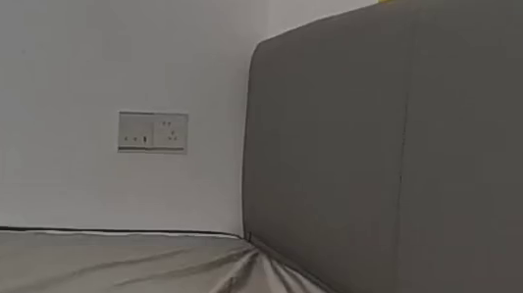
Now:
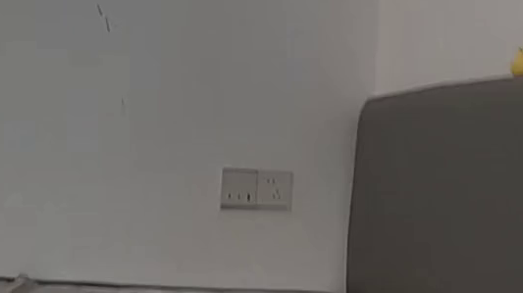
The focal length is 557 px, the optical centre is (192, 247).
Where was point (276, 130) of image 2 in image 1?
[171, 74]
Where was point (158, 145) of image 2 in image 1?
[57, 90]
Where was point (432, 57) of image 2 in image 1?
out of view
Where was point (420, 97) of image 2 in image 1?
[302, 34]
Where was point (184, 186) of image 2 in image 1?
[83, 129]
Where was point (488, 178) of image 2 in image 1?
[357, 101]
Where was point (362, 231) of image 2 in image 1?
[255, 168]
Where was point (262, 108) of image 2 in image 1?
[157, 53]
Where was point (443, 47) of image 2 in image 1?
out of view
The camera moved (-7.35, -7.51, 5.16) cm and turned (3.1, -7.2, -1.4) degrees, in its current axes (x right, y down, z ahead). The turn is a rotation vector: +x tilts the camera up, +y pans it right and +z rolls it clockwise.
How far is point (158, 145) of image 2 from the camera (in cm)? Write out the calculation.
Same point in image 1: (57, 90)
Lens distortion: too large to triangulate
Depth by eye ~ 129.1 cm
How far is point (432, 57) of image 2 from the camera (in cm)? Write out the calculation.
Same point in image 1: out of view, so can't triangulate
Depth by eye ~ 103.1 cm
